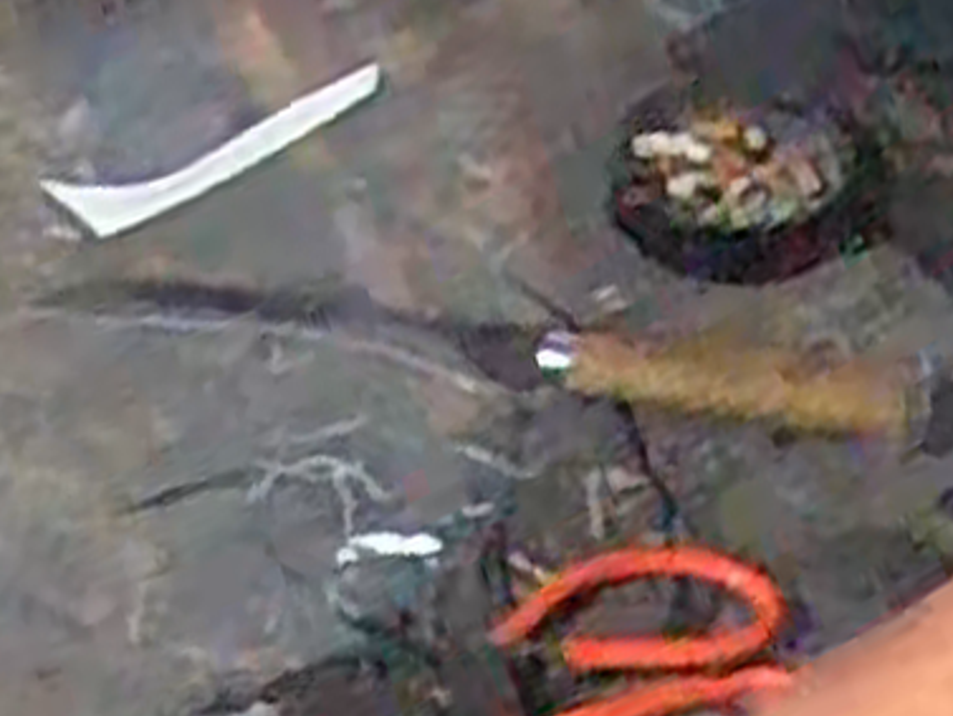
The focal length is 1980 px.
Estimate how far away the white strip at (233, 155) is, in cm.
88.6
